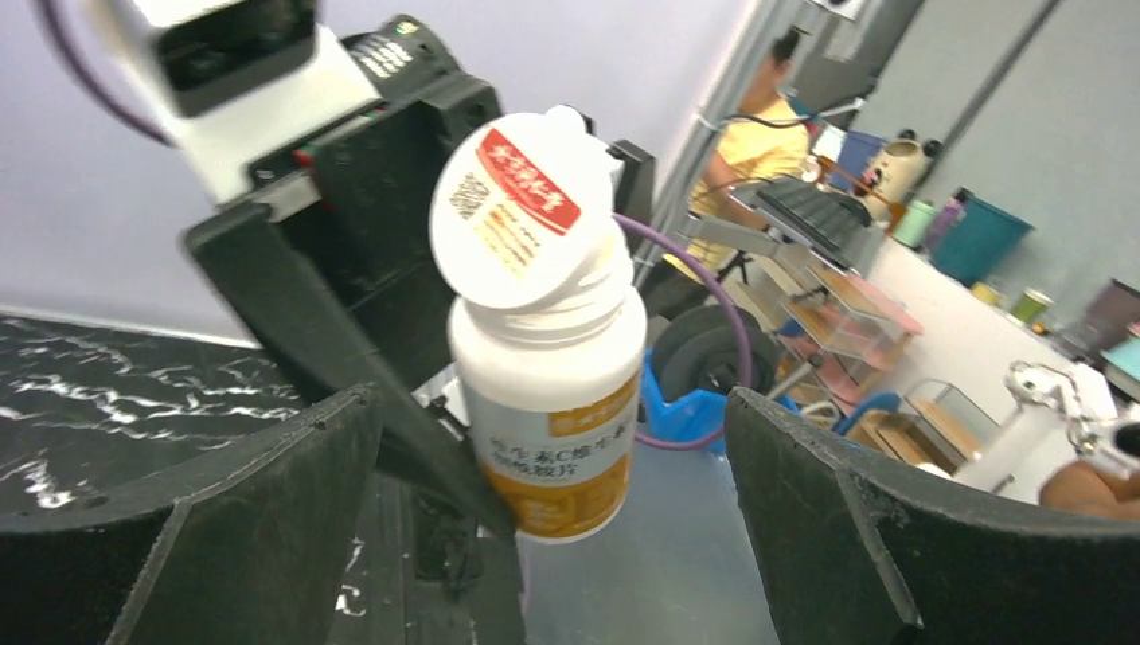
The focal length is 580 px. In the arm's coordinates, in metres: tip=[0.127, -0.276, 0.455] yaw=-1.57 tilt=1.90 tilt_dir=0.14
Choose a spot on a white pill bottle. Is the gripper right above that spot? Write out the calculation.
White pill bottle: pixel (528, 241)
Going straight down, the gripper lands at: (550, 397)
Offset right in the image ≈ -0.022 m
Offset up in the image ≈ -0.012 m (as if seen from straight overhead; perspective puts the point's pixel above the landing spot)
Image right, in the arm's axes = (cos(yaw), sin(yaw)) = (cos(-1.57), sin(-1.57)) = (0.001, -1.000)
Image up, in the arm's axes = (-sin(yaw), cos(yaw)) = (1.000, 0.001)
Move = offset right × image right + offset up × image up = -0.022 × (0.001, -1.000) + (-0.012) × (1.000, 0.001) = (-0.012, 0.022) m
Goal = tip + move = (0.127, -0.276) + (-0.012, 0.022) = (0.115, -0.254) m
Length of the move = √((-0.012)² + 0.022²) = 0.025 m
Lined up (within 0.02 m)? 0.025 ≥ 0.02, so no
